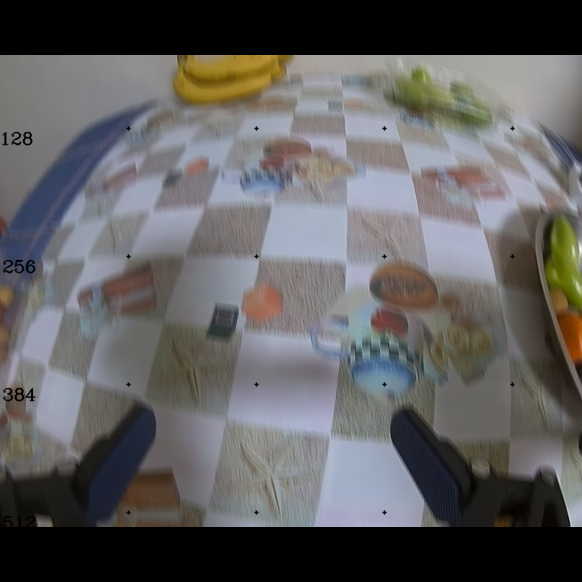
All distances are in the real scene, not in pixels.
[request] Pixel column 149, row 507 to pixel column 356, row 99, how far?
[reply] 53.2 cm
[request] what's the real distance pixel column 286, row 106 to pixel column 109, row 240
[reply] 30.2 cm
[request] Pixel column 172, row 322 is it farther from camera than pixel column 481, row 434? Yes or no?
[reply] yes
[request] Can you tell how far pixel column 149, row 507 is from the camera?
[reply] 13.1 cm
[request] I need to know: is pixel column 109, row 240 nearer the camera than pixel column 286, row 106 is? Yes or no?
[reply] yes
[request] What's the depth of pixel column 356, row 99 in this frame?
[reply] 35.5 cm
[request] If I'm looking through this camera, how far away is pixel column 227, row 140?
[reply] 31.8 cm
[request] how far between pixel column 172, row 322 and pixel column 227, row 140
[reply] 24.6 cm
